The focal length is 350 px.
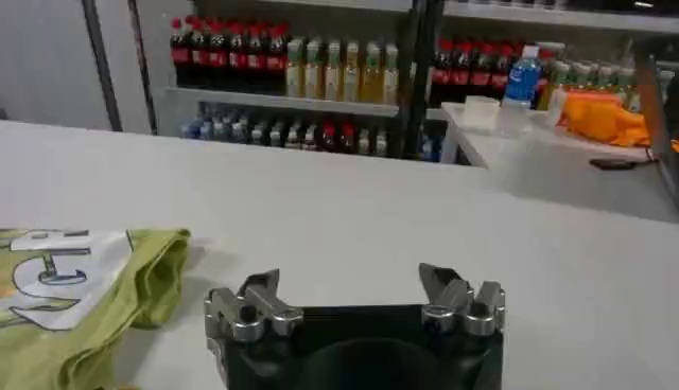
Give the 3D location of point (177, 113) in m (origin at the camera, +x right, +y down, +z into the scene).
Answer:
(-0.749, -0.396, 1.577)

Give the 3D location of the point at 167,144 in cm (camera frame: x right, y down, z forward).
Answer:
(-32.8, -10.6, 64.9)

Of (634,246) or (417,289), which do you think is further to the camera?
(634,246)

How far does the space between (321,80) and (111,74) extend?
4.426 ft

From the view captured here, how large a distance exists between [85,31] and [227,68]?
3.617 feet

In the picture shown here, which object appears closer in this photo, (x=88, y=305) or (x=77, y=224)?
(x=88, y=305)

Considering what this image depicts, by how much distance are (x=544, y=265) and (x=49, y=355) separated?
1.505 ft

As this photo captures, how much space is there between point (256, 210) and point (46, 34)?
7.135 feet

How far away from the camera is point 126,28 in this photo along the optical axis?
1.793m

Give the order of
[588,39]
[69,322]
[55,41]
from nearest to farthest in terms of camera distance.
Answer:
[69,322] → [588,39] → [55,41]

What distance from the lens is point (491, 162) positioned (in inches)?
27.23

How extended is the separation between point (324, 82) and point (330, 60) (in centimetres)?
8.0

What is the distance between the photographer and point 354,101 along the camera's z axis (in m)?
1.330

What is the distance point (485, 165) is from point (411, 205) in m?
0.268

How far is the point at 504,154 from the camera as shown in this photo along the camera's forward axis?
2.446 feet

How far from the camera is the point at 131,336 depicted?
10.84 inches

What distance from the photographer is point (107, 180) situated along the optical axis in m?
0.508

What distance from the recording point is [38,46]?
73.02 inches

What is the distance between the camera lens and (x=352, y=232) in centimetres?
43.2

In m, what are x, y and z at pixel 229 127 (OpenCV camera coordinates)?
(-0.460, -0.299, 1.415)

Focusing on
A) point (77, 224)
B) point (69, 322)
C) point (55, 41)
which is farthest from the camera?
point (55, 41)

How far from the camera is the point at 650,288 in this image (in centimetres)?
37.2

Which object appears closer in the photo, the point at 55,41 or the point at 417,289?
the point at 417,289
